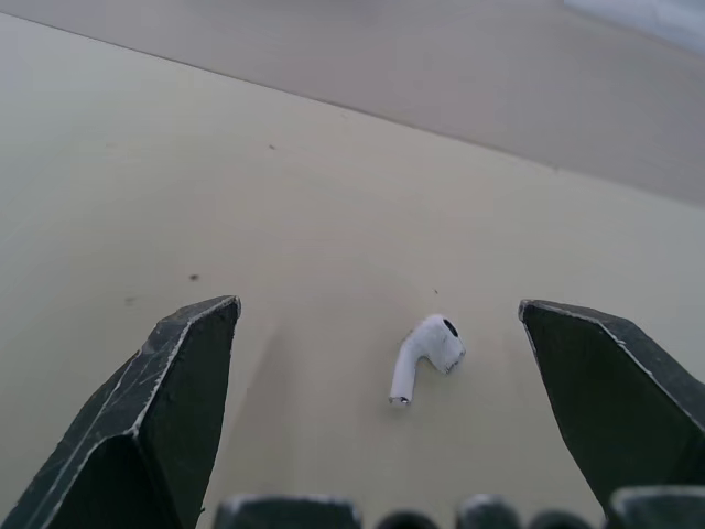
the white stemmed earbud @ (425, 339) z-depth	13.2 cm
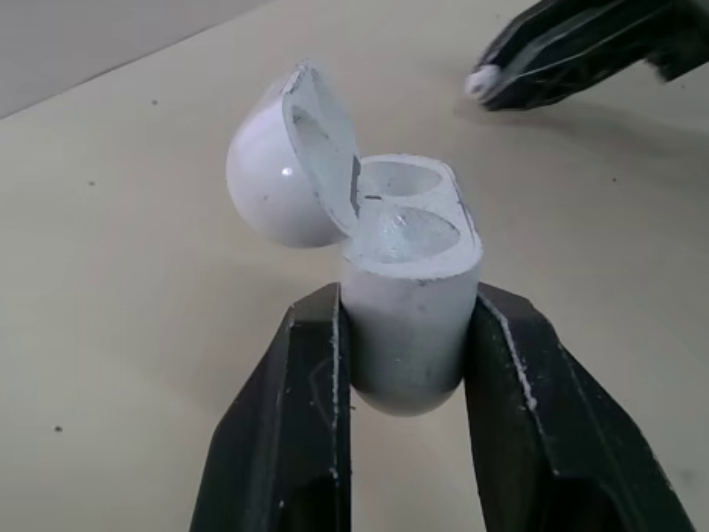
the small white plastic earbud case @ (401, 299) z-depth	7.7 cm
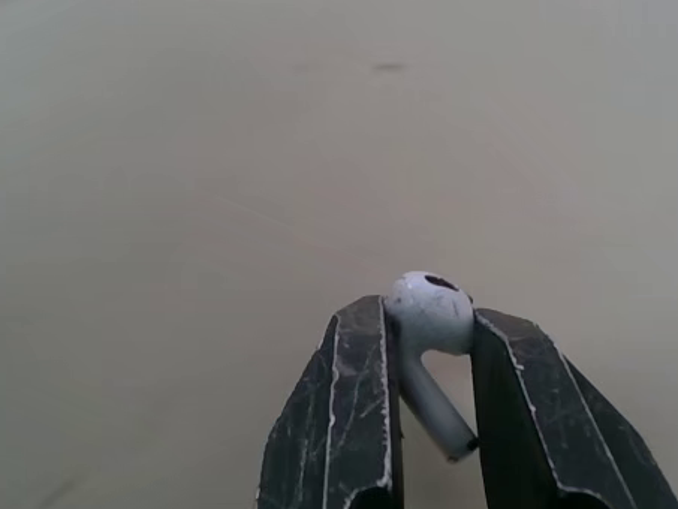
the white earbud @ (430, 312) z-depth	9.0 cm
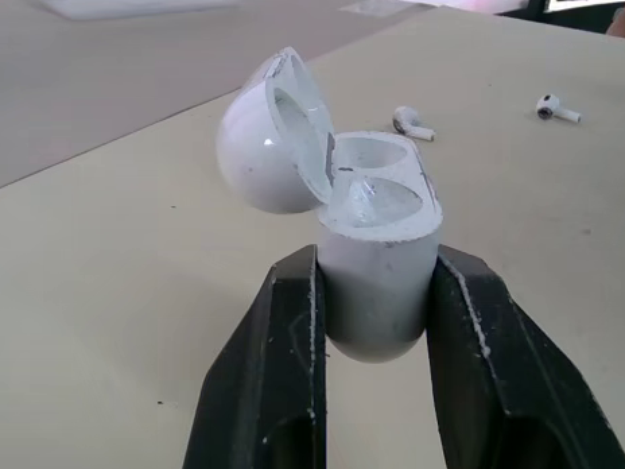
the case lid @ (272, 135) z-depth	7.1 cm
